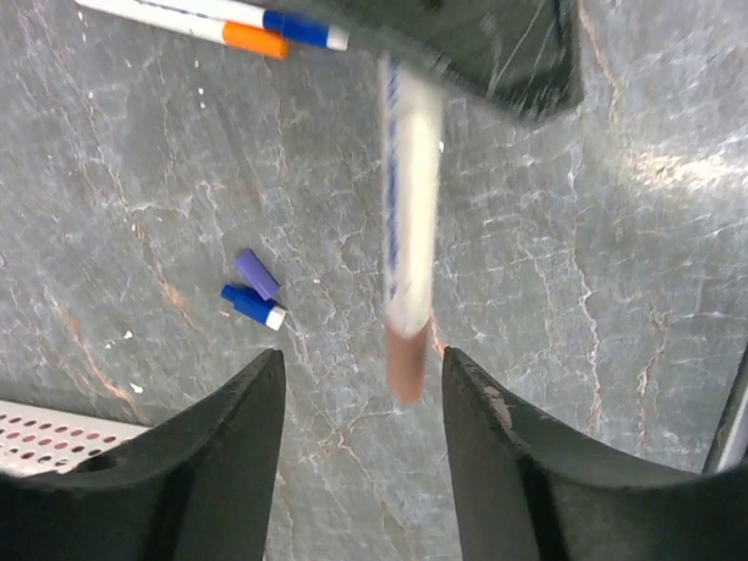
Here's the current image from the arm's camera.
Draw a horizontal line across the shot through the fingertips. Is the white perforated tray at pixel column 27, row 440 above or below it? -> Below.
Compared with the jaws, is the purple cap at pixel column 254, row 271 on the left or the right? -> Left.
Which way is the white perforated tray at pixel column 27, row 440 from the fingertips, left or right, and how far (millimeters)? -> Left 253 millimeters.
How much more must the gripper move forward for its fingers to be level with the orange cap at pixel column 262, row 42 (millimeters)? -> 176 millimeters.
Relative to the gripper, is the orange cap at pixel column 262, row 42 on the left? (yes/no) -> Yes.
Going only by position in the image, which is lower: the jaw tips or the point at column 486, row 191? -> The jaw tips.
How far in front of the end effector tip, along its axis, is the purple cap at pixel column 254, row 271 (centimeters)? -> 12.9 centimeters.
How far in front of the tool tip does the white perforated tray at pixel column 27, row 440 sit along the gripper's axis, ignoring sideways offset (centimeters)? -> 8.6 centimeters.
